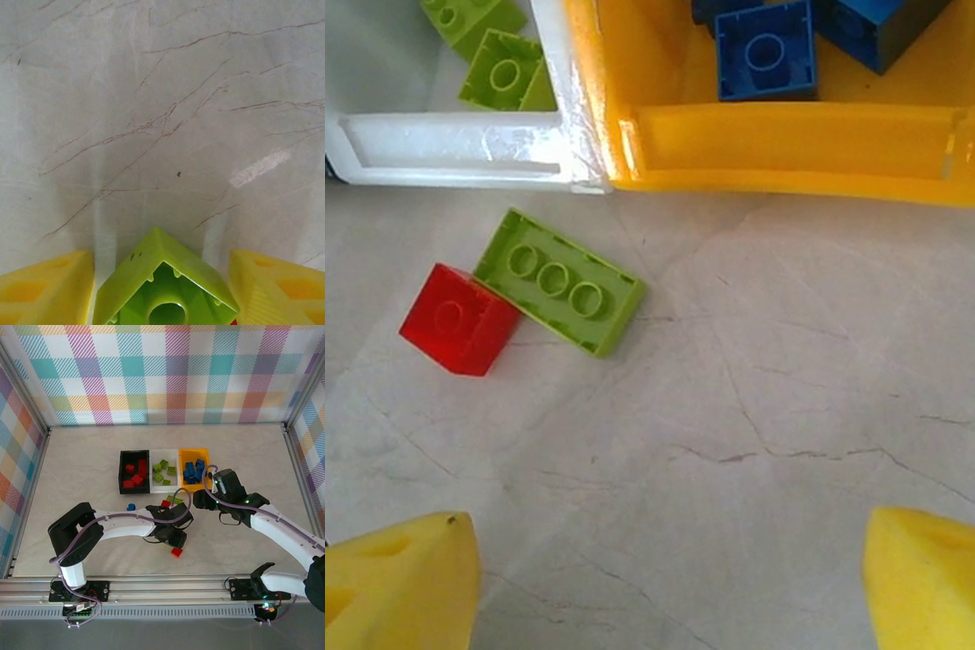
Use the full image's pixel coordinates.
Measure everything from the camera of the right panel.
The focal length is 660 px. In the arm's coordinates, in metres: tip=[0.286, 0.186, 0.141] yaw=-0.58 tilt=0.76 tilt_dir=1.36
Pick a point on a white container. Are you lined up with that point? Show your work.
White container: at (432, 153)
Spot straight below the gripper: (795, 494)
Error right in the picture ≈ -0.119 m
Error up in the picture ≈ 0.122 m
Picture right, in the arm's axes = (cos(yaw), sin(yaw)) = (cos(-0.58), sin(-0.58)) = (0.836, -0.548)
Picture up, in the arm's axes = (-sin(yaw), cos(yaw)) = (0.548, 0.836)
Move = error right × picture right + error up × picture up = -0.119 × (0.836, -0.548) + 0.122 × (0.548, 0.836) = (-0.033, 0.167) m
New position = tip + move = (0.286, 0.186) + (-0.033, 0.167) = (0.253, 0.353) m
Distance to move = √((-0.033)² + 0.167²) = 0.170 m
Lined up (within 0.02 m)? 0.170 ≥ 0.02, so no
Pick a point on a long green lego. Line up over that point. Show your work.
Long green lego: at (559, 281)
Spot straight below the gripper: (795, 494)
Error right in the picture ≈ -0.082 m
Error up in the picture ≈ 0.078 m
Picture right, in the arm's axes = (cos(yaw), sin(yaw)) = (cos(-0.58), sin(-0.58)) = (0.836, -0.548)
Picture up, in the arm's axes = (-sin(yaw), cos(yaw)) = (0.548, 0.836)
Move = error right × picture right + error up × picture up = -0.082 × (0.836, -0.548) + 0.078 × (0.548, 0.836) = (-0.026, 0.110) m
New position = tip + move = (0.286, 0.186) + (-0.026, 0.110) = (0.260, 0.296) m
Distance to move = √((-0.026)² + 0.110²) = 0.113 m
Lined up before the move (within 0.02 m)? 0.113 ≥ 0.02, so no
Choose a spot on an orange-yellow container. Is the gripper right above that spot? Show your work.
Orange-yellow container: at (799, 171)
Spot straight below the gripper: (795, 494)
Error right in the picture ≈ 0.012 m
Error up in the picture ≈ 0.095 m
Picture right, in the arm's axes = (cos(yaw), sin(yaw)) = (cos(-0.58), sin(-0.58)) = (0.836, -0.548)
Picture up, in the arm's axes = (-sin(yaw), cos(yaw)) = (0.548, 0.836)
Move = error right × picture right + error up × picture up = 0.012 × (0.836, -0.548) + 0.095 × (0.548, 0.836) = (0.062, 0.073) m
New position = tip + move = (0.286, 0.186) + (0.062, 0.073) = (0.348, 0.259) m
Distance to move = √(0.062² + 0.073²) = 0.096 m
Lined up (within 0.02 m)? 0.096 ≥ 0.02, so no
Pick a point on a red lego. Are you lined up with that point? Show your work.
Red lego: at (460, 320)
Spot straight below the gripper: (795, 494)
Error right in the picture ≈ -0.115 m
Error up in the picture ≈ 0.063 m
Picture right, in the arm's axes = (cos(yaw), sin(yaw)) = (cos(-0.58), sin(-0.58)) = (0.836, -0.548)
Picture up, in the arm's axes = (-sin(yaw), cos(yaw)) = (0.548, 0.836)
Move = error right × picture right + error up × picture up = -0.115 × (0.836, -0.548) + 0.063 × (0.548, 0.836) = (-0.062, 0.116) m
New position = tip + move = (0.286, 0.186) + (-0.062, 0.116) = (0.224, 0.302) m
Distance to move = √((-0.062)² + 0.116²) = 0.132 m
Lined up (within 0.02 m)? 0.132 ≥ 0.02, so no
